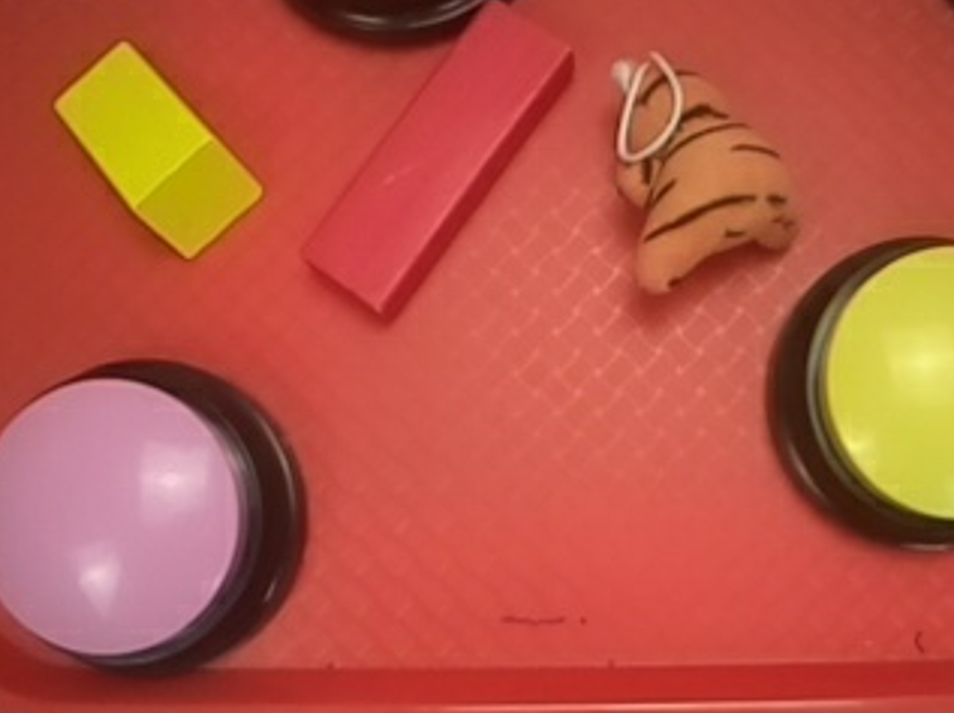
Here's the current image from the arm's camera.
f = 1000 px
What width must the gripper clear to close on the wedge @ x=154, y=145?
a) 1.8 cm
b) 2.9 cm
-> b
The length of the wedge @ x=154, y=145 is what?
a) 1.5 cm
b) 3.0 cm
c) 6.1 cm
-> c
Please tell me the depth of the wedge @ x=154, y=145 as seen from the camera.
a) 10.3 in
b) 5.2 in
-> a
